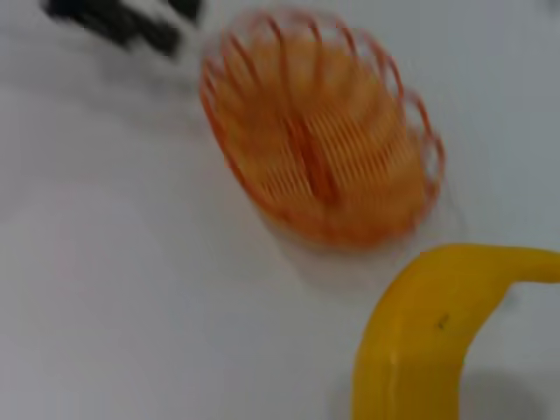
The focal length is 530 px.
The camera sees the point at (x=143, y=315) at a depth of 27.8cm.
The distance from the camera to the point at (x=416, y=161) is 31.8cm.
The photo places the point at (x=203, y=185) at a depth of 32.8cm.
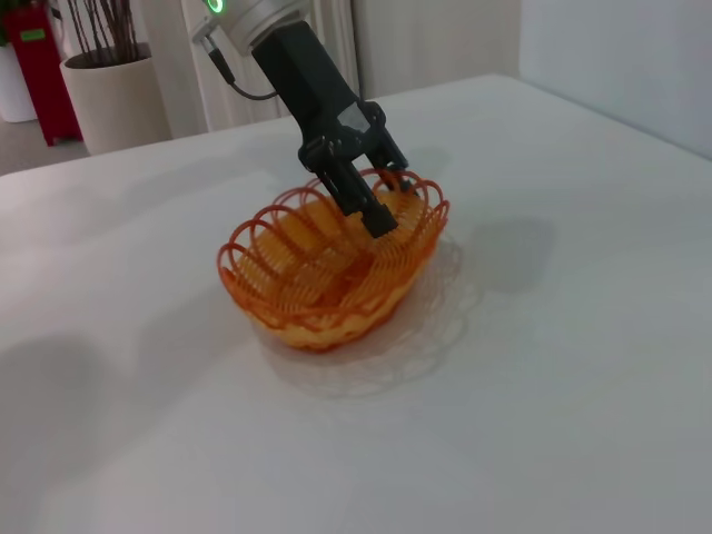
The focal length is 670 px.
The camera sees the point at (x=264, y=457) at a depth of 31.6cm.
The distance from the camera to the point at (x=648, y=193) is 51.1cm.
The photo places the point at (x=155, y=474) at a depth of 31.5cm.
